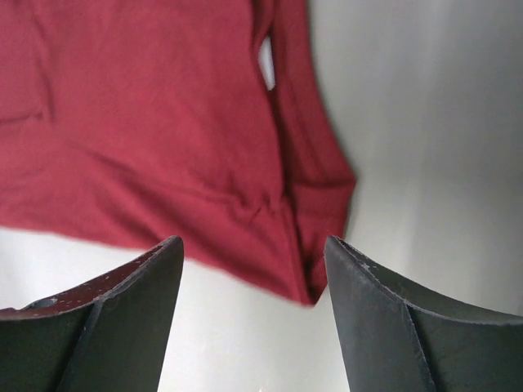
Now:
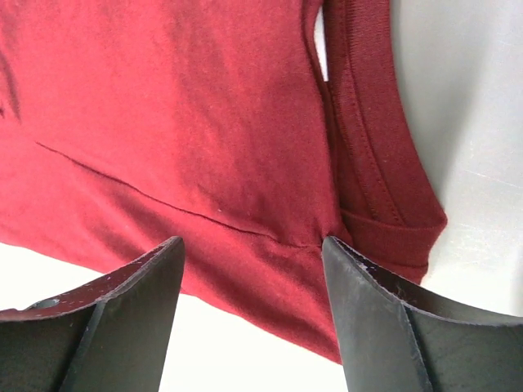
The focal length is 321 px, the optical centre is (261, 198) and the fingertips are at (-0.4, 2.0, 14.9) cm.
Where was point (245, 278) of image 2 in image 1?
[221, 238]
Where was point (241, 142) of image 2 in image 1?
[216, 133]
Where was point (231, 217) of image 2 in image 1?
[210, 190]
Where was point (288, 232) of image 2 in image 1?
[250, 199]
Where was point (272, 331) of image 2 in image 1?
[242, 280]
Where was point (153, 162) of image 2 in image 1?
[154, 151]
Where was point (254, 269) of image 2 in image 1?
[227, 231]
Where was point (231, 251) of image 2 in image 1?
[210, 217]
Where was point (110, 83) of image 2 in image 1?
[126, 92]
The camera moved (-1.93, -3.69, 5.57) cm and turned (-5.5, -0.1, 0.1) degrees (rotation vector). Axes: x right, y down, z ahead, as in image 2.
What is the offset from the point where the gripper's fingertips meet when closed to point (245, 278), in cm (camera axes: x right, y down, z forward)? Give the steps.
In image 1: (221, 238)
Lens distortion: small
Corrected for the turn = (221, 238) rotated by (5.5, 0.1, -0.1) degrees = (222, 207)
Parallax in y = 207 − 278 = -71 px
Pixels from centre = 207 − 198 = 9 px
Depth = (focal length × move down − pixels from centre × move ahead) / parallax = (321 × (-3.69) − 9 × 5.57) / (-71) = (-1184.49 − 50.13) / (-71) = -1234.62 / (-71) = 17.4 cm
Right of the camera = (x − centre x) × depth / focal length = (245 − 261) × 17.4 / 321 = -0.9 cm
Down from the camera = (y − centre y) × depth / focal length = (278 − 198) × 17.4 / 321 = 4.3 cm
Offset = (right, down, depth) − fingertips = (-0.9, 4.3, 17.4) − (-0.4, 2.0, 14.9) = (-0.5, 2.3, 2.5) cm
Between the fingers? no
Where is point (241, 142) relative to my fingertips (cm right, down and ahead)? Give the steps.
In image 1: (216, 133)
Lens distortion: small
Corrected for the turn = (216, 133) rotated by (5.5, 0.1, -0.1) degrees = (215, 100)
Parallax in y = 100 − 142 = -42 px
Pixels from centre = 100 − 198 = -98 px
Depth = (focal length × move down − pixels from centre × move ahead) / parallax = (321 × (-3.69) − (-98) × 5.57) / (-42) = (-1184.49 − (-545.86)) / (-42) = -638.63 / (-42) = 15.2 cm
Right of the camera = (x − centre x) × depth / focal length = (241 − 261) × 15.2 / 321 = -0.9 cm
Down from the camera = (y − centre y) × depth / focal length = (142 − 198) × 15.2 / 321 = -2.7 cm
Offset = (right, down, depth) − fingertips = (-0.9, -2.7, 15.2) − (-0.4, 2.0, 14.9) = (-0.5, -4.7, 0.3) cm
Between the fingers? no
